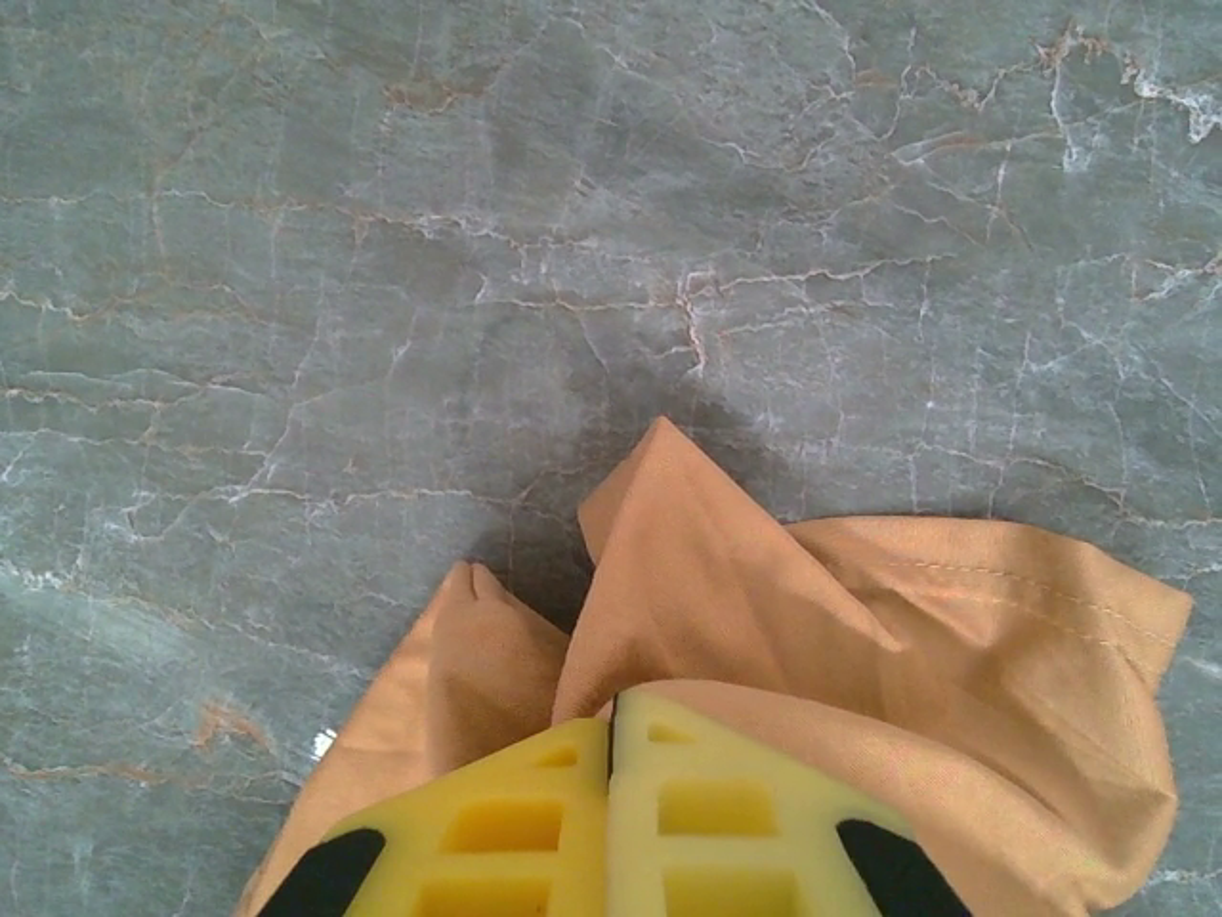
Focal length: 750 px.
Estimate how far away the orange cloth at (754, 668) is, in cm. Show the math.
Actual size ≈ 16.3 cm
Edges: (384, 668), (1163, 668)
Size in the image = 1163 − 384 = 779 px
Distance = focal length × actual size ÷ size in the image = 750 × 16.3 ÷ 779 = 15.7 cm
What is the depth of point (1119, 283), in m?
0.155
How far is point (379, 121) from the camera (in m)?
0.157
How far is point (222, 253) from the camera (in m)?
0.161
